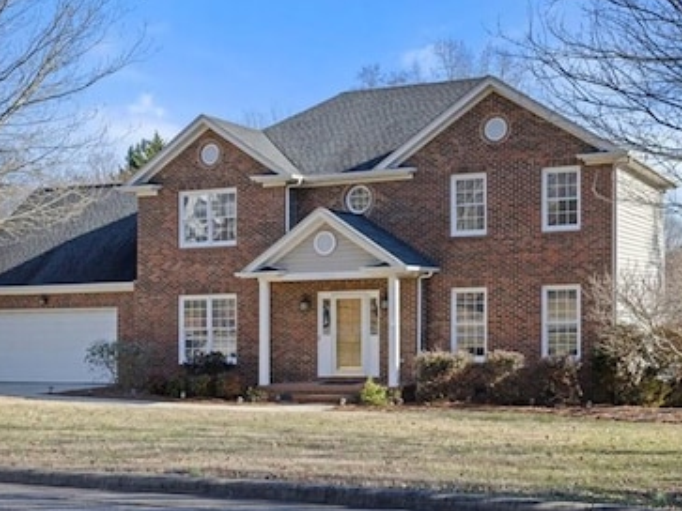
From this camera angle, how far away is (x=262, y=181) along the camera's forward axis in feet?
88.3

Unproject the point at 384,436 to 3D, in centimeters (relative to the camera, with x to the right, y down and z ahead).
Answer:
(62, 260, 1617)

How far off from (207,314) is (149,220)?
2.89m

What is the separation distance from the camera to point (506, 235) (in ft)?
81.3

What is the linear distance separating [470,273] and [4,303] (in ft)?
44.3

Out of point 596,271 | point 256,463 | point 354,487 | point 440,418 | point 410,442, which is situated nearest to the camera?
point 354,487

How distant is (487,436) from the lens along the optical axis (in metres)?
16.2

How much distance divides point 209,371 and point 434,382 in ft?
18.7

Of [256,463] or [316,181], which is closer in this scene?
[256,463]

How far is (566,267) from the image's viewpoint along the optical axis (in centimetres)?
2415

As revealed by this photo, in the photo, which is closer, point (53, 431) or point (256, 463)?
point (256, 463)

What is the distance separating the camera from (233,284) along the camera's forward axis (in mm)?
27439

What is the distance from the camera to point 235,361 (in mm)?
27226

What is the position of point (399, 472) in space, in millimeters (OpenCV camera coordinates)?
(606, 2257, 11721)

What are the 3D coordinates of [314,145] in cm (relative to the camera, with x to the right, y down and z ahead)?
(-66, -277, 2830)

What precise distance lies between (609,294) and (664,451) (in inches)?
357

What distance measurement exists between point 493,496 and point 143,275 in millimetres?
19670

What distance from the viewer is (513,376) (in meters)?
23.4

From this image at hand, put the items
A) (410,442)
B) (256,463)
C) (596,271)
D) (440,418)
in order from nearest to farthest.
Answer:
(256,463)
(410,442)
(440,418)
(596,271)

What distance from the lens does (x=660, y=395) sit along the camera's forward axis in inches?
874

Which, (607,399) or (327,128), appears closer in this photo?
(607,399)

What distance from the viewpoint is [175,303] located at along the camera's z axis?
92.1ft

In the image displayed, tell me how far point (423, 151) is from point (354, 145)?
2561 mm
